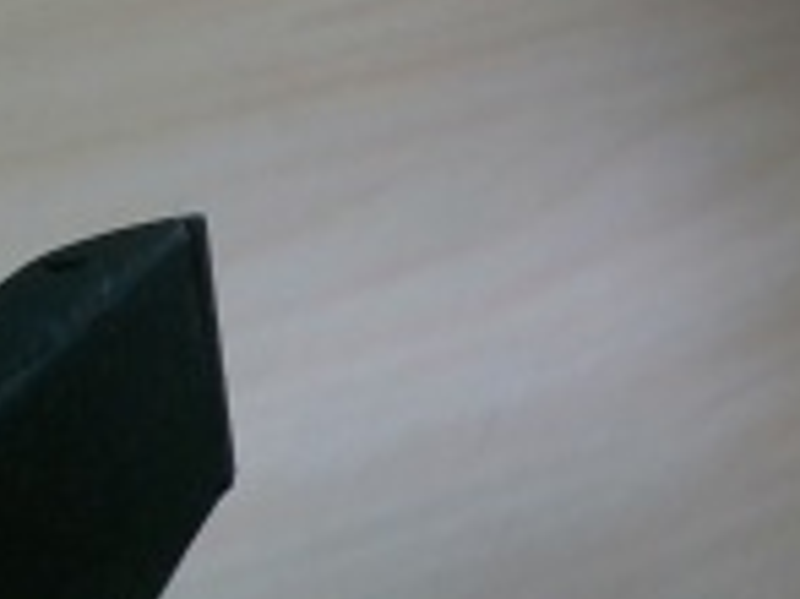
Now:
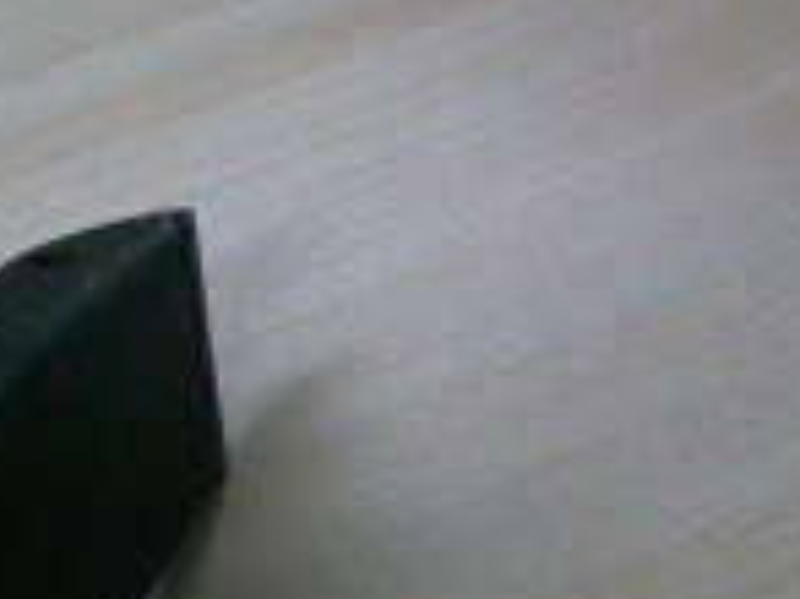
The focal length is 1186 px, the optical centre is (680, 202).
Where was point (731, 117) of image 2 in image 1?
out of view
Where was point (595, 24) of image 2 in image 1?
out of view
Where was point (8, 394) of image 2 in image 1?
on the gripper
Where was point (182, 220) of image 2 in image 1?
on the gripper
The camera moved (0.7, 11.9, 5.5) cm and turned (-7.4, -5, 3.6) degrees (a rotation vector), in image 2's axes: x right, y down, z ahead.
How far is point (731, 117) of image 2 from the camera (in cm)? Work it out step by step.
Same point in image 1: out of view, so can't triangulate
Estimated depth ≈ 11.5 cm
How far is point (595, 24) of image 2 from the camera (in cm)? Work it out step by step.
Same point in image 1: out of view, so can't triangulate
Estimated depth ≈ 11.9 cm
